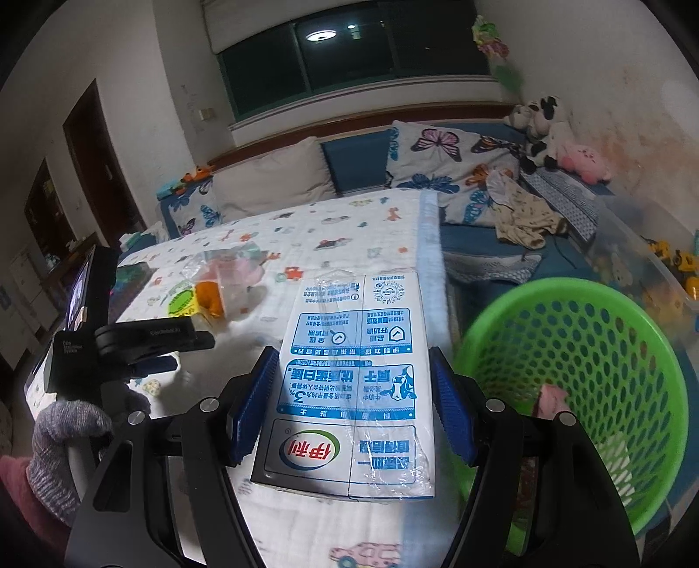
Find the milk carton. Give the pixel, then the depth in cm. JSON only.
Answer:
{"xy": [350, 389], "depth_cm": 9.7}

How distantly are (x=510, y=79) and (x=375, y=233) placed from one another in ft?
5.451

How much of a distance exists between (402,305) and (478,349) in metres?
0.112

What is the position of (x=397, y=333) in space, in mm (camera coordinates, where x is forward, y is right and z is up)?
(113, 20, -22)

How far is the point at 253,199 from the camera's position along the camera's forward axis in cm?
116.8

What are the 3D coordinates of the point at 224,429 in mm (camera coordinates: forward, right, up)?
(68, -40, -46)

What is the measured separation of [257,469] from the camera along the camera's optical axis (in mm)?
75

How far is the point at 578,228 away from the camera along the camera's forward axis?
2.059ft

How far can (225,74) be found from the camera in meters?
1.577

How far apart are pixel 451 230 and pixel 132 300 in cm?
101.7

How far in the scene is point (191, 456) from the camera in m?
0.050

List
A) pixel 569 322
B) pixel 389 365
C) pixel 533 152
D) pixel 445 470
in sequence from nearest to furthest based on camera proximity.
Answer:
pixel 389 365
pixel 445 470
pixel 569 322
pixel 533 152

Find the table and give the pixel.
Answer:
(306, 520)

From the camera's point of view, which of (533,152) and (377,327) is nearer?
(377,327)

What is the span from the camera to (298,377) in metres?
0.104

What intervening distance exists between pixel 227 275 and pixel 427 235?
0.901 ft

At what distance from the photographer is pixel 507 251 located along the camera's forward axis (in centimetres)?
76.4

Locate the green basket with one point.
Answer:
[581, 385]

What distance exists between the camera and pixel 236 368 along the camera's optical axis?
253 mm

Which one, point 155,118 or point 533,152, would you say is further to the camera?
point 155,118
